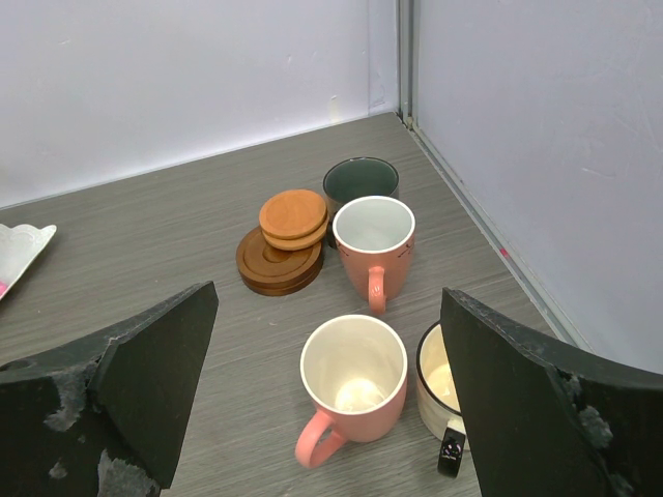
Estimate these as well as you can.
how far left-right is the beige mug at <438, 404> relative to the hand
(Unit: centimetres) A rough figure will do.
8 cm to the right

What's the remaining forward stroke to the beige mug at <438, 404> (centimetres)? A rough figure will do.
2 cm

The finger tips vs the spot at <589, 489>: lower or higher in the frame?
higher

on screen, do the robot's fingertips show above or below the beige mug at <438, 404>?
above

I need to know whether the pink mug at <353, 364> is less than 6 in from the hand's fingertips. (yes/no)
no

